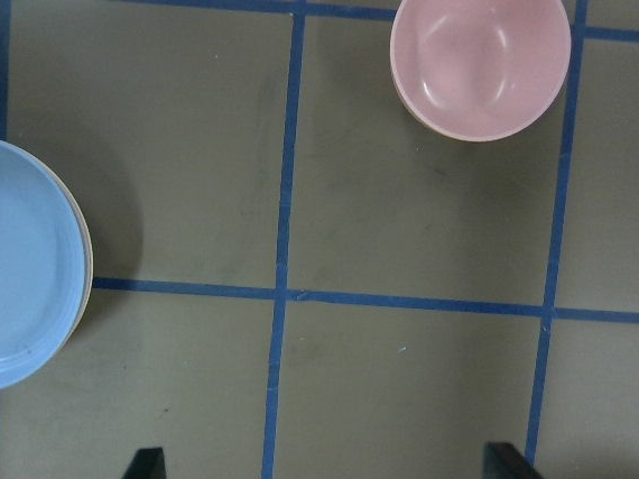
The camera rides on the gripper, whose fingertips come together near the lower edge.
To be level with the blue plate at x=5, y=249, the gripper must still advance 11.2 inches.
The in-plane displacement between the gripper axis and the blue plate at x=5, y=249 amounts to 9.7 inches to the left and 1.9 inches up.
